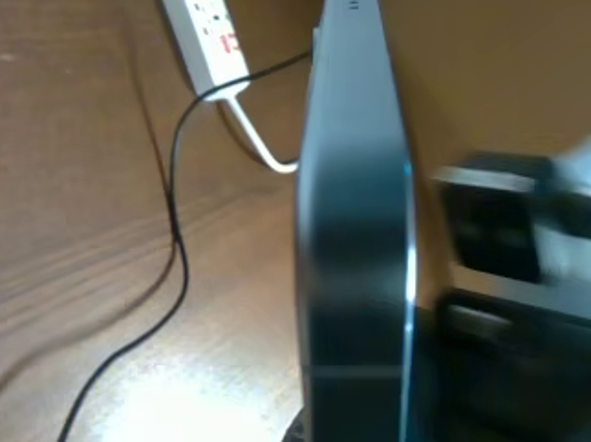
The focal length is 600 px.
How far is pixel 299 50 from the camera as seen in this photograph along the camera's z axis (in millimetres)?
732

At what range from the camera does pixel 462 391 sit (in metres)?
0.238

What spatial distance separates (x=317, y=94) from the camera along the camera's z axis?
72 millimetres

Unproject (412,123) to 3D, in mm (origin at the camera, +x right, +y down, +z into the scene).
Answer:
(193, -160, 959)

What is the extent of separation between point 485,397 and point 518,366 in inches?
0.84

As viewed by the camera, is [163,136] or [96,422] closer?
[96,422]

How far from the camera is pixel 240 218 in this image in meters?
0.588

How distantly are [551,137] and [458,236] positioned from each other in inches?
27.63

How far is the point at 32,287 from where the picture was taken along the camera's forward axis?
40.8 cm

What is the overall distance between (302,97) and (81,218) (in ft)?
1.153

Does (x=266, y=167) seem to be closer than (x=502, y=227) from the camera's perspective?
No

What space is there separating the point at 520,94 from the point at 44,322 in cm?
70.8

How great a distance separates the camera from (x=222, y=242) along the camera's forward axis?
1.846 ft

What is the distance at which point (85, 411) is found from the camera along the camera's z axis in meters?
0.422

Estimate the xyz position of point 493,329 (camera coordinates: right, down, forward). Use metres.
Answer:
(0.077, 0.043, 0.225)

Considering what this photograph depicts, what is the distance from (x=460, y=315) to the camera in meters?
0.238

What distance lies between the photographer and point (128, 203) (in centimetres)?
48.3

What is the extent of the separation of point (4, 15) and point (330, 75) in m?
0.424

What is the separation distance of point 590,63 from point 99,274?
69.3cm

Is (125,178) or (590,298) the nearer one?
(590,298)

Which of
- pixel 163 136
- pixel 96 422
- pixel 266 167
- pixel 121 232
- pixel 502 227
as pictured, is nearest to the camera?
pixel 502 227

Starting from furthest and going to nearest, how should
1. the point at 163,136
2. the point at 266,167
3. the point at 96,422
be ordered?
the point at 266,167, the point at 163,136, the point at 96,422

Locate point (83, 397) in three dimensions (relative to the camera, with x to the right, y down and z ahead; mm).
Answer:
(-144, 121, 422)
